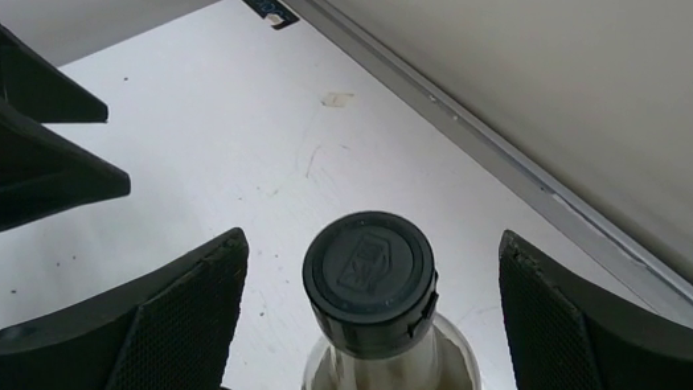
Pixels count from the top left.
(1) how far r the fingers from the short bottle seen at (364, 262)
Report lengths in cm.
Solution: I'd put it at 2.8 cm.
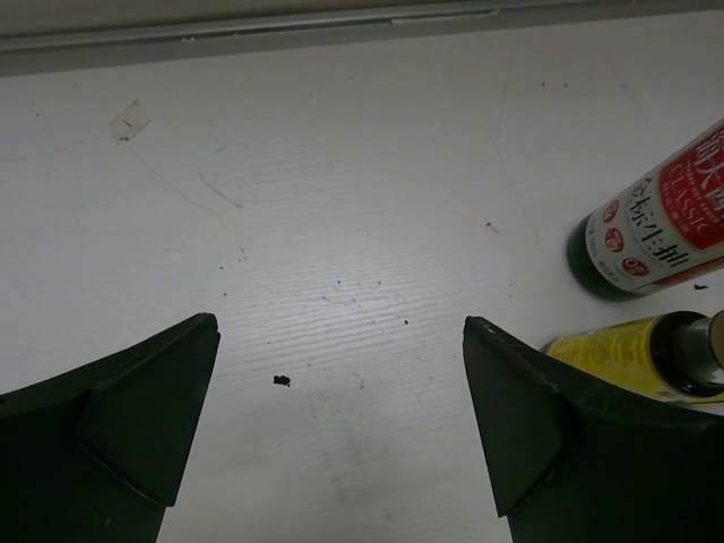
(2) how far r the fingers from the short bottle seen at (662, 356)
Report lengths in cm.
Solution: I'd put it at 13.9 cm.
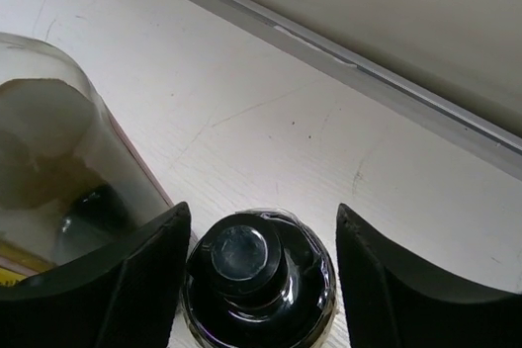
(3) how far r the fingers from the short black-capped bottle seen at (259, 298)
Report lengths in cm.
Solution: I'd put it at 3.5 cm.
